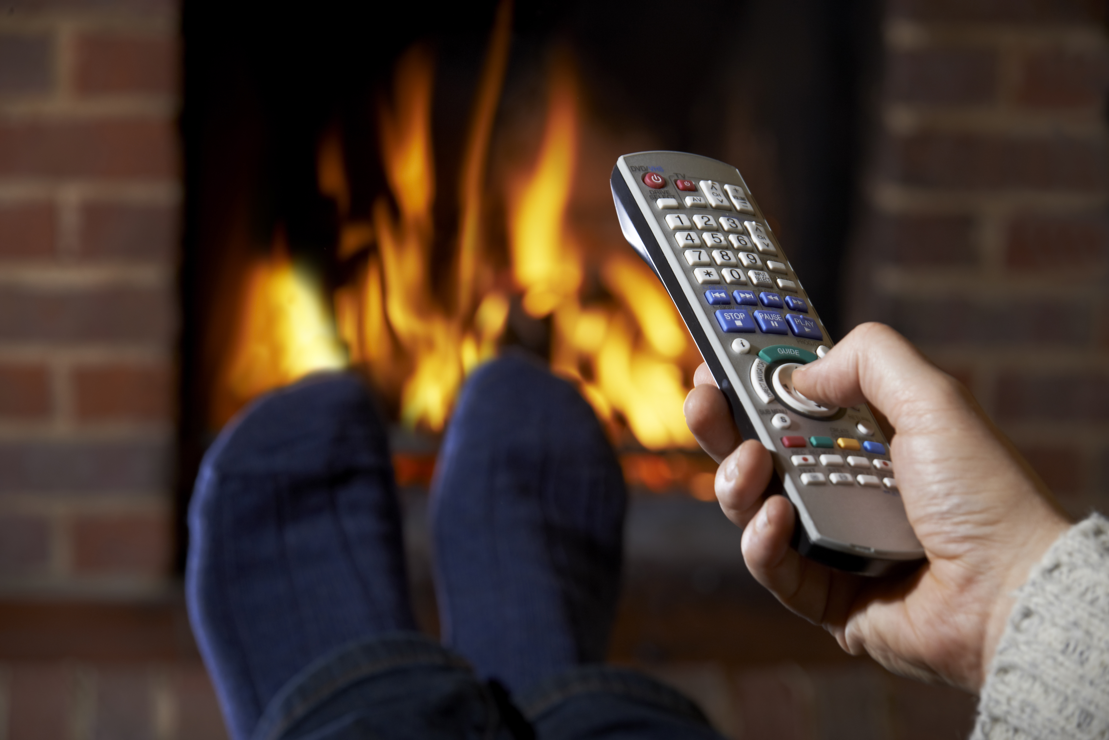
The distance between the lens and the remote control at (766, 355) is 21.2 inches.
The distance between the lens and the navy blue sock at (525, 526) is 33.7 inches.
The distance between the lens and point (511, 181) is 34.1 inches.
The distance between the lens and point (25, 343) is 32.2 inches.
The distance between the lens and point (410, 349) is 35.0 inches.
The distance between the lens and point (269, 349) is 34.7 inches.
